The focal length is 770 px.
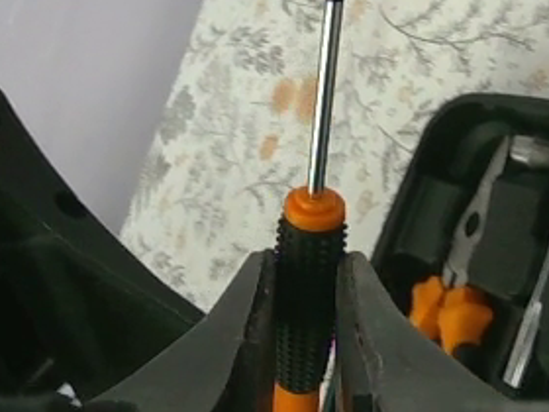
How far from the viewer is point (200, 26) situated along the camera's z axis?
0.713m

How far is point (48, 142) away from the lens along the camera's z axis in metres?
0.756

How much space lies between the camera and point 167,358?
94mm

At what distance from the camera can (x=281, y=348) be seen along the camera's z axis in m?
0.152

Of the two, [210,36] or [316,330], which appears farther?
[210,36]

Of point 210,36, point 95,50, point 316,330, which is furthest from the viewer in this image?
point 95,50

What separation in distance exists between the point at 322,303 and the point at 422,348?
0.051 meters

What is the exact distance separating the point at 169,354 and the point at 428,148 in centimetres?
29.0

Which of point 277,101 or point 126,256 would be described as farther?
point 277,101

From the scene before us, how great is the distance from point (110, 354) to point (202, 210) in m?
0.406

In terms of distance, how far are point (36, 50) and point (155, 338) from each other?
1.919 ft

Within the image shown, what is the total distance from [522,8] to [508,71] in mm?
34

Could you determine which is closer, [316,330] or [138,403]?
[138,403]

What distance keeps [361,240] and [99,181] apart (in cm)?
41.8

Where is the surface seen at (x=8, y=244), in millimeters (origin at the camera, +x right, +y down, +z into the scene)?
(-72, 10, 213)

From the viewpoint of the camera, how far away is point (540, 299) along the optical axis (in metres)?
0.301

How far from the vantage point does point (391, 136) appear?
1.462 feet

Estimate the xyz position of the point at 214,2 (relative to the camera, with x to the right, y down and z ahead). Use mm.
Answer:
(-54, -186, 700)

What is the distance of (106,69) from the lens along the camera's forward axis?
0.759 metres

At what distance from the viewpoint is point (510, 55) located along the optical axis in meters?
0.379

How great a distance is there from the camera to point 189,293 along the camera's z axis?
60.6 cm

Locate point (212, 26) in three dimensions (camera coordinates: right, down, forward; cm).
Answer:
(-5.5, -16.2, 69.2)

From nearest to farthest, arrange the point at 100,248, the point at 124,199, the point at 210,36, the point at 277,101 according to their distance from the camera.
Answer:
the point at 100,248 → the point at 277,101 → the point at 210,36 → the point at 124,199
